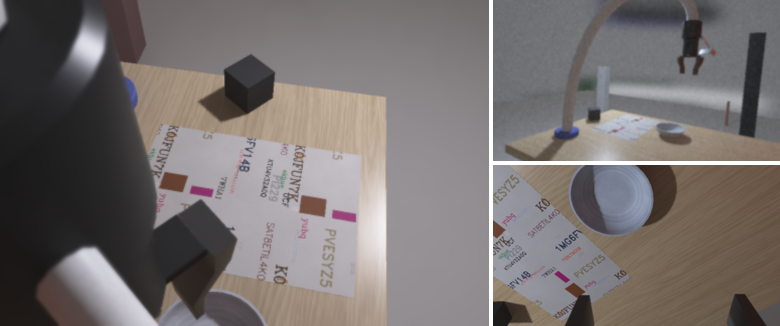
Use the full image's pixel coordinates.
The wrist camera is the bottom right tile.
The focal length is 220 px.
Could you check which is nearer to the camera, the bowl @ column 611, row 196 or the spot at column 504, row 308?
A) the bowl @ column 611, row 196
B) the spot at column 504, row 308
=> A
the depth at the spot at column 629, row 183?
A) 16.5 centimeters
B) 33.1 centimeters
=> B
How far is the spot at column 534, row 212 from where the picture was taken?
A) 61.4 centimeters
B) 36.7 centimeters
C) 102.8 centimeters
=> B
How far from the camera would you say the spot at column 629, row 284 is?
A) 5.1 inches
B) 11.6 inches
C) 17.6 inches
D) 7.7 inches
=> C
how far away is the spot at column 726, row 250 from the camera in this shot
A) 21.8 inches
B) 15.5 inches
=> B
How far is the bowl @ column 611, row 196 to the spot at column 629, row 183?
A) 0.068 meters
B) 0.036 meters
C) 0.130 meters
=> B
